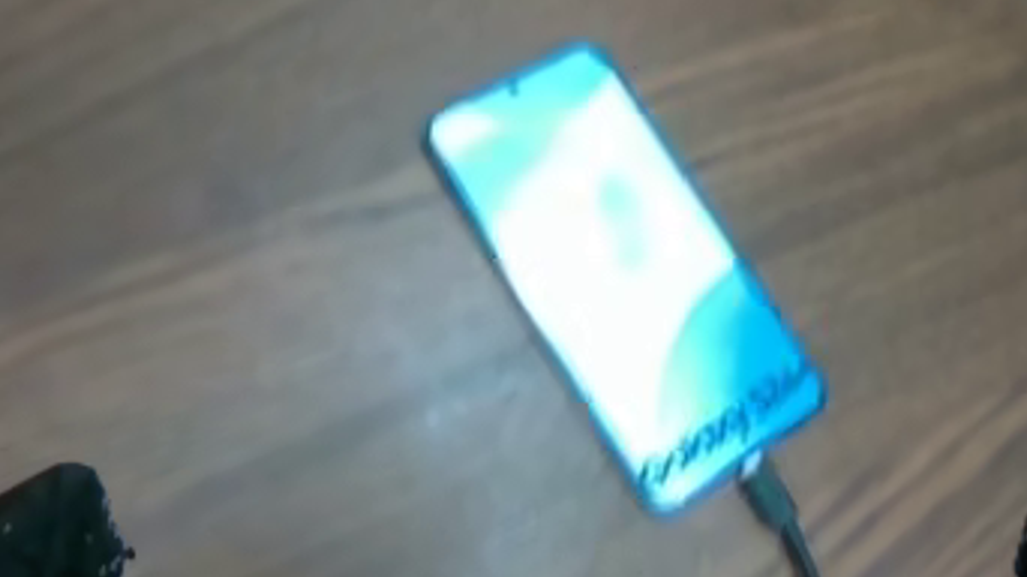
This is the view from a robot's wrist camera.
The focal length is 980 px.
<question>How wide do my fingers need to spread to hold the phone?
Options: 44 mm | 118 mm | 193 mm | 73 mm</question>
<answer>73 mm</answer>
